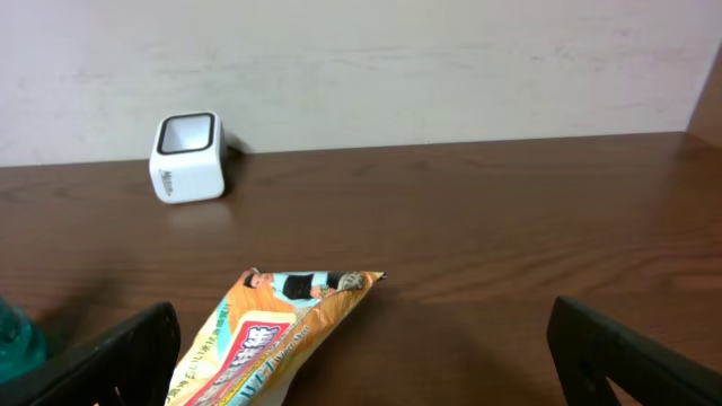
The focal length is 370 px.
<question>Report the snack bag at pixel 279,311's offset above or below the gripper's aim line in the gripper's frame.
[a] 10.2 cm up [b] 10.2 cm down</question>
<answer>b</answer>
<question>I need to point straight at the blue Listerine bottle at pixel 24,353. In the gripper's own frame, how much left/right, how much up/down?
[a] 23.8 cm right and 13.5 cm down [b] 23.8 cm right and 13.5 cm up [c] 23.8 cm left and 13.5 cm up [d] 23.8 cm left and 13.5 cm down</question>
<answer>d</answer>
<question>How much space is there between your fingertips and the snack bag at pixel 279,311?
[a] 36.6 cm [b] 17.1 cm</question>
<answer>b</answer>
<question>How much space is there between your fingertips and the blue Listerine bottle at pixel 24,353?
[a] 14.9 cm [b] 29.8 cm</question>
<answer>b</answer>
